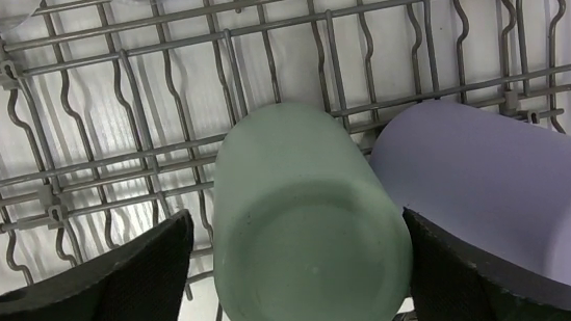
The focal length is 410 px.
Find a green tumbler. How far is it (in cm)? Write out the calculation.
Location: (314, 249)
Opposite edges: (214, 232), (406, 228)
Size in pixels = sqrt((406 - 214)^2 + (232 - 228)^2) = 192 px
Actual size: about 5.7 cm
Distance from the camera = focal length * actual size / size in pixels = 410 * 5.7 / 192 = 12.2 cm
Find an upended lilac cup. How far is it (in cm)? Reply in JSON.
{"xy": [541, 197], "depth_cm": 13.2}
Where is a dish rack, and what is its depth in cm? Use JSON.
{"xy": [32, 198], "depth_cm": 24.1}
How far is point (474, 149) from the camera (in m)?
0.172
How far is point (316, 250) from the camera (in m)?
0.116
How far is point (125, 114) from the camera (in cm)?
23.7
